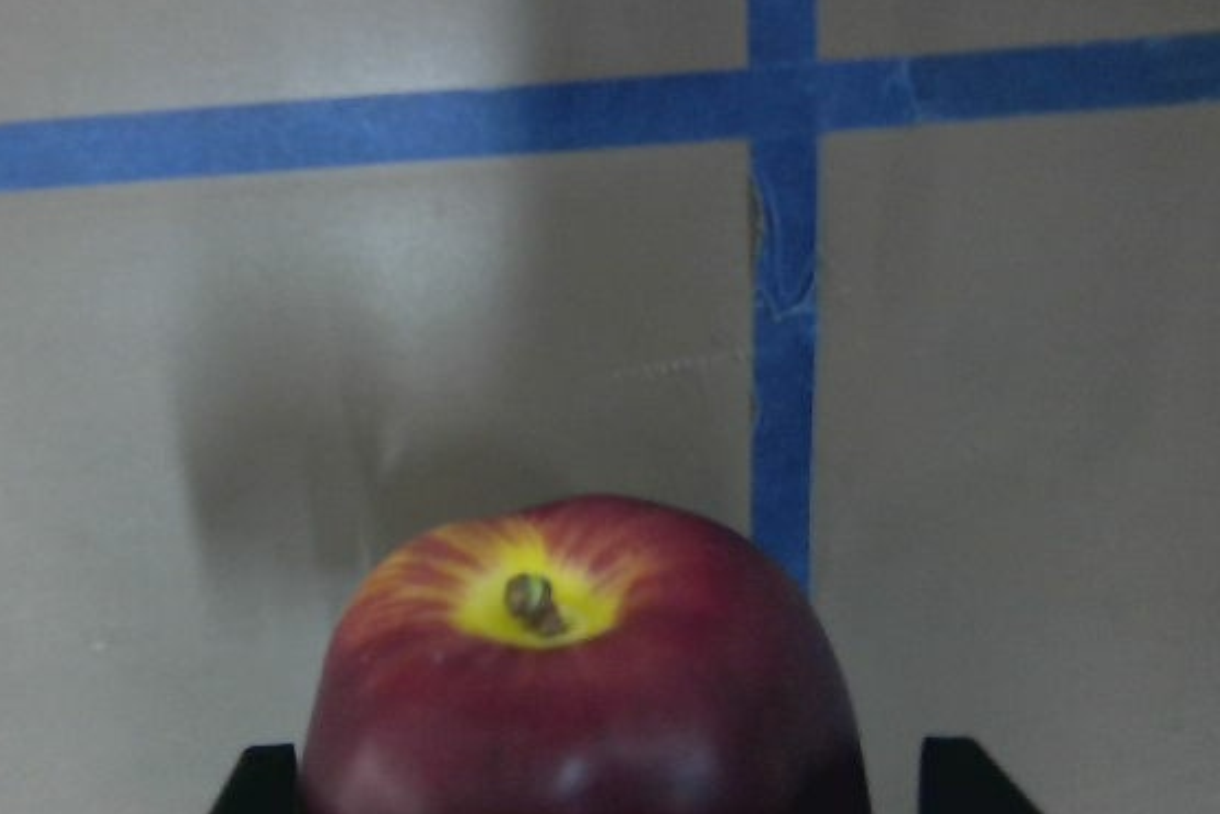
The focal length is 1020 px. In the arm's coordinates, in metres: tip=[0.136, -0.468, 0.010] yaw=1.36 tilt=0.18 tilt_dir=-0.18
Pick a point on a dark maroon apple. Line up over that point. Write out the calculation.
Dark maroon apple: pixel (584, 714)
Going straight down, the gripper lands at: (594, 692)
Offset right in the image: about -0.005 m
Offset up in the image: about 0.034 m, ignoring height (the point only appears below the landing spot because of the viewpoint)
Image right, in the arm's axes = (cos(yaw), sin(yaw)) = (cos(1.36), sin(1.36)) = (0.209, 0.978)
Image up, in the arm's axes = (-sin(yaw), cos(yaw)) = (-0.978, 0.209)
Move = offset right * image right + offset up * image up = -0.005 * (0.209, 0.978) + 0.034 * (-0.978, 0.209) = (-0.034, 0.002) m
Target = tip + move = (0.136, -0.468) + (-0.034, 0.002) = (0.102, -0.466) m
Distance to move = sqrt((-0.034)^2 + 0.002^2) = 0.034 m
Lined up already (within 0.02 m)? 0.034 >= 0.02, so no
